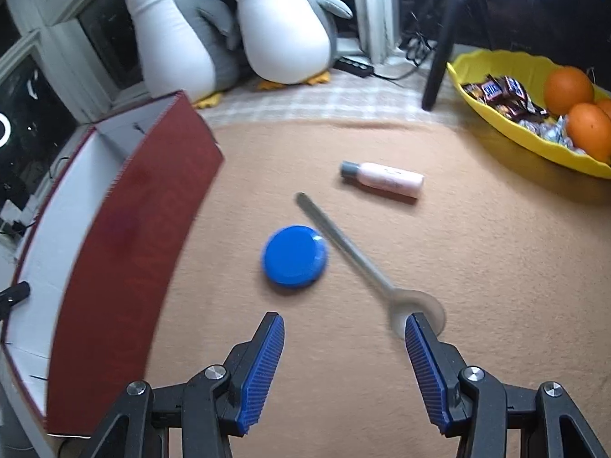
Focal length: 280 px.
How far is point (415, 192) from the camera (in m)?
0.222
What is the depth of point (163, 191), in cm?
20.5
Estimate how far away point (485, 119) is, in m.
0.233
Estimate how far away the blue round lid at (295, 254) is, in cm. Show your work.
Physical size ≈ 4.9 cm
Edge pixels: (283, 286), (307, 226)
Size in the image = √((307 - 283)² + (286 - 226)²) = 65 px
Distance from the camera = focal length × physical size / size in the image = 280 × 4.9 / 65 = 21.1 cm
